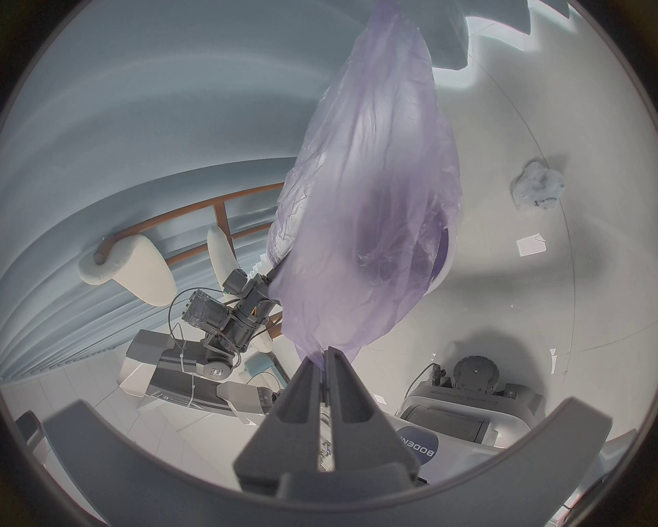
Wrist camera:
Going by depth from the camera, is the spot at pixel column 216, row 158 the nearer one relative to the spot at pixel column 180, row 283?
Yes.
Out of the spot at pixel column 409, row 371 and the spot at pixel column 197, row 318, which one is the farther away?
spot at pixel column 409, row 371
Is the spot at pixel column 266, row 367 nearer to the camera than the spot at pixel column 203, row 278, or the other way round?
spot at pixel column 203, row 278
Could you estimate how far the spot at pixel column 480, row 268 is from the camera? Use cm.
34.8
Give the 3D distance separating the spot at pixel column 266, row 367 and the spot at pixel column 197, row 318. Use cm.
314.3
